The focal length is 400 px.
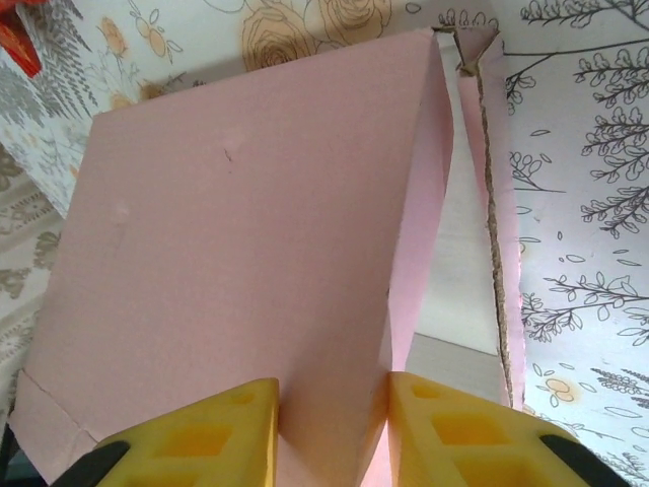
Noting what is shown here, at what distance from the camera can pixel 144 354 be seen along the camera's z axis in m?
0.14

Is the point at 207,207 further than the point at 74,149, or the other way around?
the point at 74,149

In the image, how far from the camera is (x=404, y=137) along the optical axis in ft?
0.29

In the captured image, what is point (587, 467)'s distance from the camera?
55 mm

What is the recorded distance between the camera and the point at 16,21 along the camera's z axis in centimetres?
22.6

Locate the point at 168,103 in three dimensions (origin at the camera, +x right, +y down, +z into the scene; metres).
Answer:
(-0.063, -0.055, 0.156)

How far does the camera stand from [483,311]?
0.550 feet

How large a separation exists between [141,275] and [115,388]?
0.140ft

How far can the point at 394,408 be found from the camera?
0.08 m

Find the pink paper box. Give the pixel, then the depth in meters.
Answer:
(244, 255), 0.114 meters

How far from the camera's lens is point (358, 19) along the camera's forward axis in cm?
12.4

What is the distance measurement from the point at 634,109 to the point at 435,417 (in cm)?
8.9

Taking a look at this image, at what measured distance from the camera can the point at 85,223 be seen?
182mm

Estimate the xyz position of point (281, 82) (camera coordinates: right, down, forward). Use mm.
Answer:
(-14, -47, 117)

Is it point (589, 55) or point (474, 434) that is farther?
point (589, 55)

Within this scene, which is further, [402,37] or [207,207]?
[207,207]

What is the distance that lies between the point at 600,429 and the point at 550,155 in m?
0.13

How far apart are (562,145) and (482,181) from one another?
0.02 m
